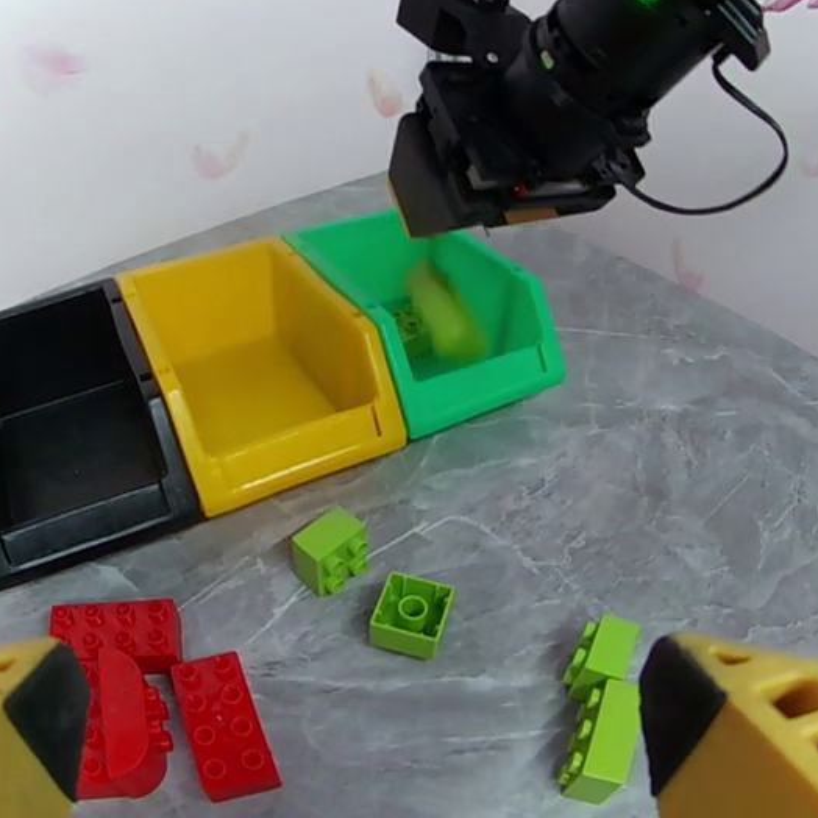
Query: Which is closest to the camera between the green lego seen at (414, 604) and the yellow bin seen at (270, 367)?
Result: the green lego
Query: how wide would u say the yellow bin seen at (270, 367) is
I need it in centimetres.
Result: 12.0 cm
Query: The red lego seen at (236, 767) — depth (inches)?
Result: 8.6 in
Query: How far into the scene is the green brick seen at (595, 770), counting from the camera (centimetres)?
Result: 20.3 cm
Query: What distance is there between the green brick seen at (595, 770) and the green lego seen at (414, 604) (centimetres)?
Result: 11.7 cm
